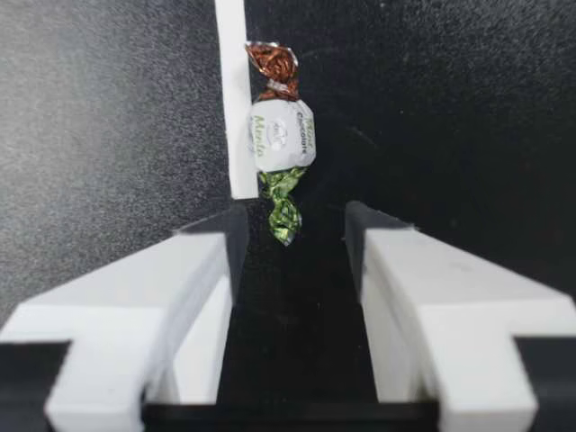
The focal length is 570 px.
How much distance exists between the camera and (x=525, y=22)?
16.4 cm

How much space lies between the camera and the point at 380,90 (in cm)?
16.7

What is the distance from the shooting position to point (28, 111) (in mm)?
171

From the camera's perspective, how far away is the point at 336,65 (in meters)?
0.166

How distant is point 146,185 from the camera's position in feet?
0.563

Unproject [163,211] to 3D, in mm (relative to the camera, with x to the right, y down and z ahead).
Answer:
(-37, -4, 172)

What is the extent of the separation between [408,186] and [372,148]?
0.051ft

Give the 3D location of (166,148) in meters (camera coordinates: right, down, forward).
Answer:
(-0.035, -0.022, 0.170)

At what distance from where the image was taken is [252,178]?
17.1 cm

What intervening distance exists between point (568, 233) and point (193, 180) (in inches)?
4.40

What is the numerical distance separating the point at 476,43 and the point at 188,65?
84mm

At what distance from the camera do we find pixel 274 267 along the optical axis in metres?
0.173

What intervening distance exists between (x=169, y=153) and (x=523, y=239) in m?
0.108

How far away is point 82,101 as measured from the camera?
0.558 feet

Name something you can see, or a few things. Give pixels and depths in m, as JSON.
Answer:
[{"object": "candy", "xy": [281, 134], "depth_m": 0.154}, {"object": "strip", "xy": [236, 99], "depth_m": 0.168}]
